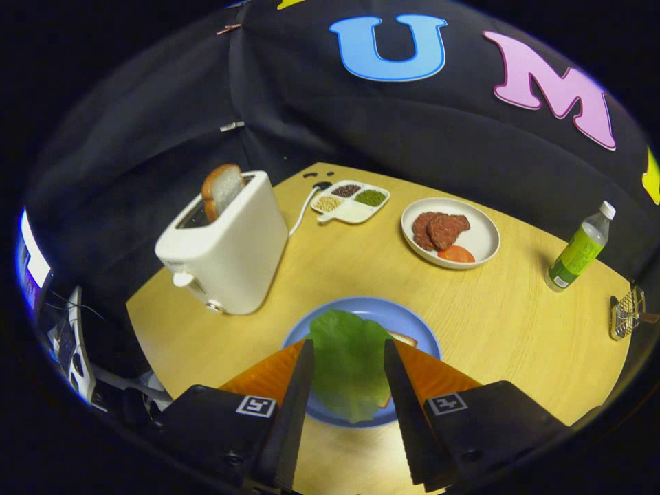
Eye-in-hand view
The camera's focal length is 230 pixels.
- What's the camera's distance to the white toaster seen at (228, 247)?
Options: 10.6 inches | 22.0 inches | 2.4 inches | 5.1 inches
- 10.6 inches
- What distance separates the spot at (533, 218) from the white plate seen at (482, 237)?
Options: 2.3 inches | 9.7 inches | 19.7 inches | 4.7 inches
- 9.7 inches
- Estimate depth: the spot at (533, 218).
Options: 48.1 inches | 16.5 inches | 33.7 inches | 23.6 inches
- 16.5 inches
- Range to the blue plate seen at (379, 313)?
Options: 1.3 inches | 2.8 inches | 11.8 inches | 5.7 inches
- 11.8 inches
